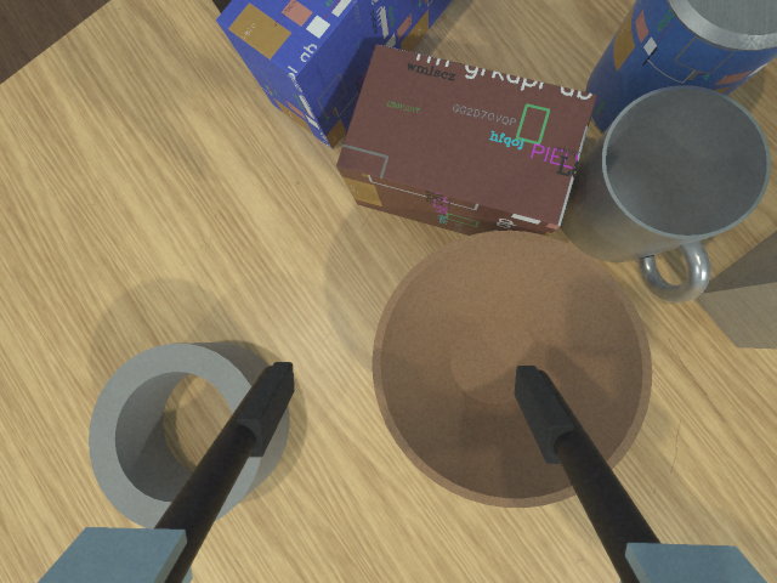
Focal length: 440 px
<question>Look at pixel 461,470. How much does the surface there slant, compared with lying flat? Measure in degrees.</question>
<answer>~56 deg</answer>
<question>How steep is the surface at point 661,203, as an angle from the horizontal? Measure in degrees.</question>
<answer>~0 deg</answer>
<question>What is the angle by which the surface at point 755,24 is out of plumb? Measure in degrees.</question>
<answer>~90 deg</answer>
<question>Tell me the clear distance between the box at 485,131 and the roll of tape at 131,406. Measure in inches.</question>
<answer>~5.1 inches</answer>
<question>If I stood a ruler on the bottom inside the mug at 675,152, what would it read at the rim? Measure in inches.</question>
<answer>~3.0 inches</answer>
